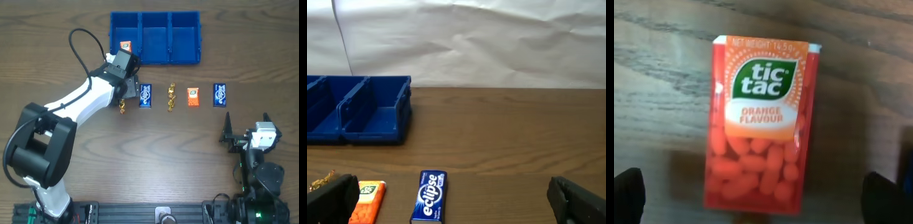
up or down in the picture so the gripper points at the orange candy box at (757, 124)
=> up
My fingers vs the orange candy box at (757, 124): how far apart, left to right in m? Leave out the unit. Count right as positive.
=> 0.003
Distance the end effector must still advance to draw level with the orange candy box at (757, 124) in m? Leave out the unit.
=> 0.012
